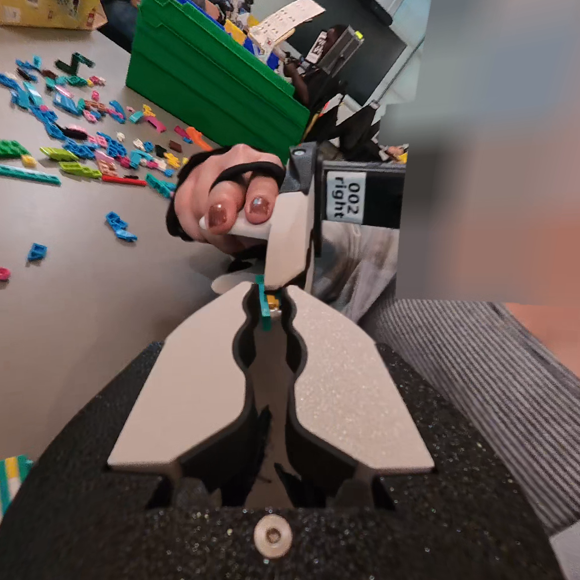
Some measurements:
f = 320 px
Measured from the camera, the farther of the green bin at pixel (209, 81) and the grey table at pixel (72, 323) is the green bin.
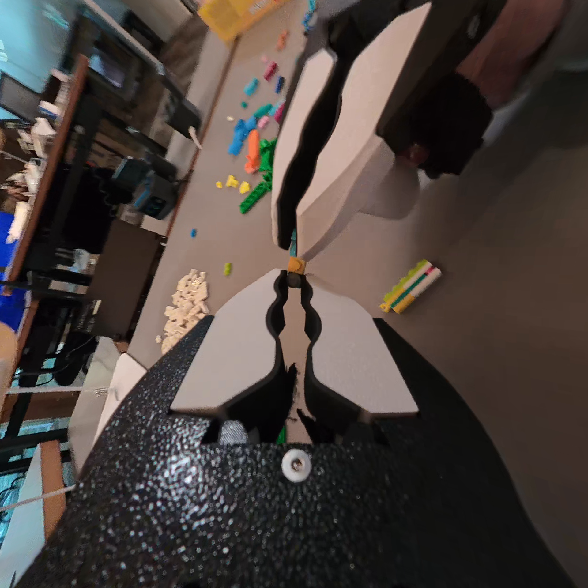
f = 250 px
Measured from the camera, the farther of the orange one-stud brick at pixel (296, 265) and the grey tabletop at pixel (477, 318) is the grey tabletop.
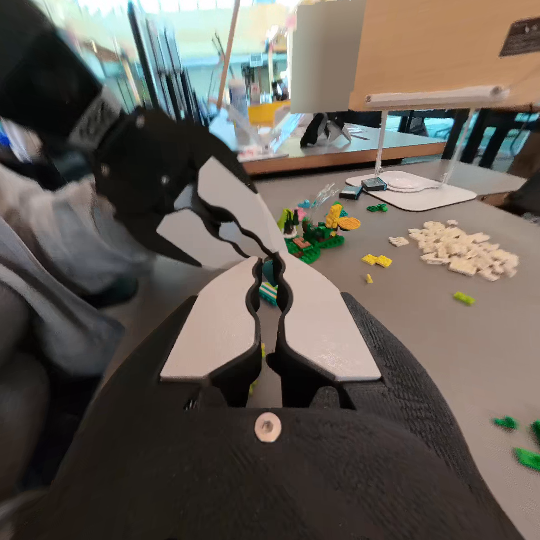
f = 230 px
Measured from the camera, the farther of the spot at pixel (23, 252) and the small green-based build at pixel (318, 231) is the small green-based build at pixel (318, 231).
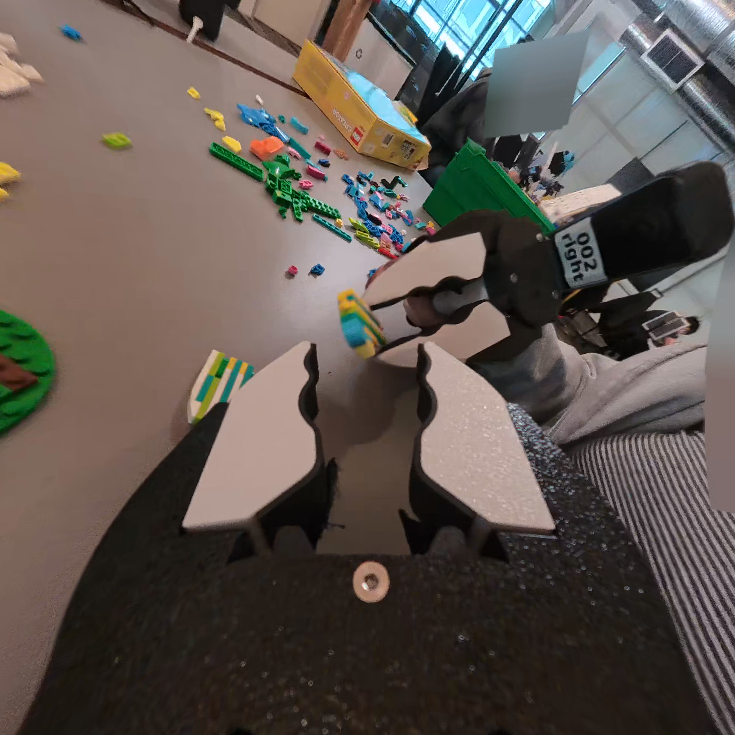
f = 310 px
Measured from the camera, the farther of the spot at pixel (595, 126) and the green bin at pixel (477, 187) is the spot at pixel (595, 126).
